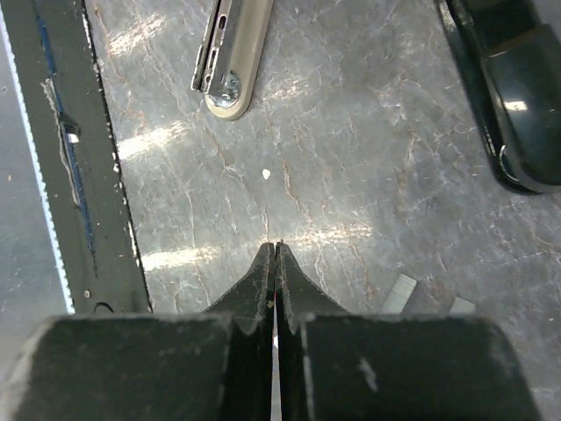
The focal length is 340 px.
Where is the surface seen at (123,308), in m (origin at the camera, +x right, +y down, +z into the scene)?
(-0.158, 0.099, 0.342)

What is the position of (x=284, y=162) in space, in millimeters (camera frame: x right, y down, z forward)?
(3, -35, 248)

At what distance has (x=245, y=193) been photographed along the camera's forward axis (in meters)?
0.266

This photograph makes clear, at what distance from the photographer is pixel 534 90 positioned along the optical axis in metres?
0.136

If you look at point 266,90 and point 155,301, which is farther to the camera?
point 155,301

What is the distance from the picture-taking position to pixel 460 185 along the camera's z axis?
201mm

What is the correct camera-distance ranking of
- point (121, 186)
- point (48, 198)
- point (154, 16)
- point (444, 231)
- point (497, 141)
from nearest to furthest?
point (497, 141)
point (444, 231)
point (154, 16)
point (121, 186)
point (48, 198)

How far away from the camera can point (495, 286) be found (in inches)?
7.89

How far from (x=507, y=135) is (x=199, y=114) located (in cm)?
21.2

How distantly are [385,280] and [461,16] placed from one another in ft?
0.523

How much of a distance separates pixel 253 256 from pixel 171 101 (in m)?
0.145

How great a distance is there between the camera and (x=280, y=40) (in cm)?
23.7

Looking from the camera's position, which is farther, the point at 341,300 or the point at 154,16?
the point at 154,16

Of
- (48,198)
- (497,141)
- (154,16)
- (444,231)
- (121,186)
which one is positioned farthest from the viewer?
(48,198)

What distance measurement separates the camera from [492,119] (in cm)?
18.3

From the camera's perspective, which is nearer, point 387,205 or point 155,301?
point 387,205

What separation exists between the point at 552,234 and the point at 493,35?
112 millimetres

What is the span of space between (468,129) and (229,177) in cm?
16.7

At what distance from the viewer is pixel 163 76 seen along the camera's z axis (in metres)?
0.285

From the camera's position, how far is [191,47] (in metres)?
0.269

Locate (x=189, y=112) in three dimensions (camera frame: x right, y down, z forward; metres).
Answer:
(-0.074, -0.079, 0.279)

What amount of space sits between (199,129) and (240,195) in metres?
0.064

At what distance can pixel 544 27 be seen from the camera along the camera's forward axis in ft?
0.447
